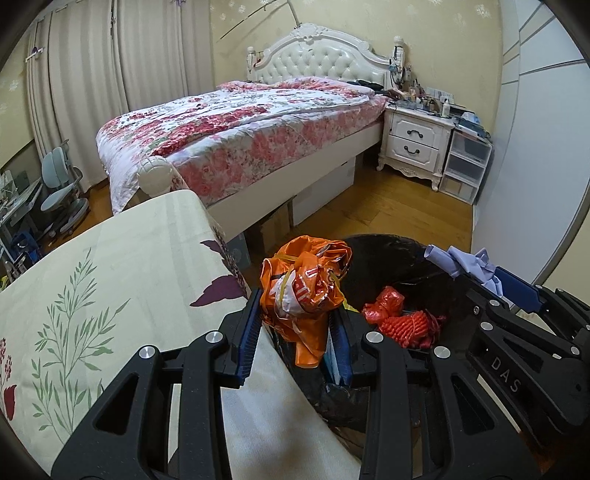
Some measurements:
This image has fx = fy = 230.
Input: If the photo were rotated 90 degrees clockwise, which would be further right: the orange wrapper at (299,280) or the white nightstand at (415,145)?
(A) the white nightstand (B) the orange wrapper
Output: (A)
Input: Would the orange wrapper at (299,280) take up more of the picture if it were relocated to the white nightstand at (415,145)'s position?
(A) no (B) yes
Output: (A)
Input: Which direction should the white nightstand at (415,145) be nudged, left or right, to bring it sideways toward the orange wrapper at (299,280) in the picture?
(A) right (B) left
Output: (B)
